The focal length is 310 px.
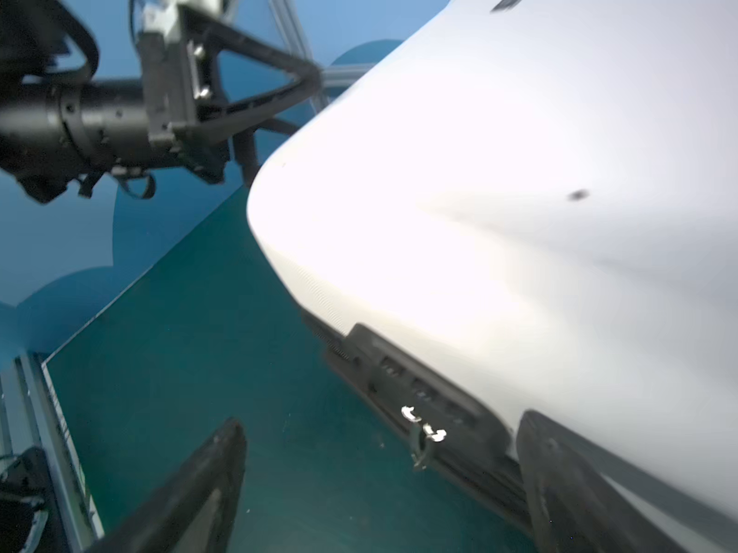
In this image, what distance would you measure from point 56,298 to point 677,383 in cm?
73.0

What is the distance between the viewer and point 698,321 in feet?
0.263

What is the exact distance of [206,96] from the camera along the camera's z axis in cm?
18.1

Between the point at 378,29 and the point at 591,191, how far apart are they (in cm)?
60.9

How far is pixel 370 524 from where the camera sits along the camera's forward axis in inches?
9.80

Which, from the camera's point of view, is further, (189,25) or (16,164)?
(16,164)

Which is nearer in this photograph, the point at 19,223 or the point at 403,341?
the point at 403,341

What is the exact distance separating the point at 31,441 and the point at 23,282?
9.31 inches

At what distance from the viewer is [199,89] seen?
180 mm

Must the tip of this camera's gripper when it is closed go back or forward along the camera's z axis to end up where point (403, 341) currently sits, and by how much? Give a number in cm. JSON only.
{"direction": "forward", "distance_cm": 3.3}

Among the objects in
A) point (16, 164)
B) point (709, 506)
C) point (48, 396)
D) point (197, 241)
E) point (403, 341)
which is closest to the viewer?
point (709, 506)

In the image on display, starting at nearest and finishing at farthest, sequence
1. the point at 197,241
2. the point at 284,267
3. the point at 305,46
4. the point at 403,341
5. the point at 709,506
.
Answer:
the point at 709,506
the point at 403,341
the point at 284,267
the point at 197,241
the point at 305,46

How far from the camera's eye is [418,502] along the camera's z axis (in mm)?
248

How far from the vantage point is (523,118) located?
136 millimetres

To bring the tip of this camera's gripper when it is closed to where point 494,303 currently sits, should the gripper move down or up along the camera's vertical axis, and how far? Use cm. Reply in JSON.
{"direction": "up", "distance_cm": 3.8}

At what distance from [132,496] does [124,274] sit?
37.4 cm

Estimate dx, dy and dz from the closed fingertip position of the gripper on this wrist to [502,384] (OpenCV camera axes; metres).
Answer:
(0.044, -0.013, 0.007)

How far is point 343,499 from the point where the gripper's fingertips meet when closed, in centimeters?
21.1

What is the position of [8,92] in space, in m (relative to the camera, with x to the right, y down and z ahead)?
(-0.220, -0.105, 0.186)

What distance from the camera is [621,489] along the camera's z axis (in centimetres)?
9.6

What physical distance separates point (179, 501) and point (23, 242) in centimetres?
63.7

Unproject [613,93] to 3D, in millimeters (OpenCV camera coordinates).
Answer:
(102, -72, 125)

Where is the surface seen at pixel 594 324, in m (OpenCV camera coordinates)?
(0.065, 0.013, 0.089)

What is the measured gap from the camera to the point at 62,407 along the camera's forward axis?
0.424 metres

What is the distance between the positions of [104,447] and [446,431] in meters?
0.431

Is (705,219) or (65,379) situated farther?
(65,379)

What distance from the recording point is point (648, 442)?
0.084 metres
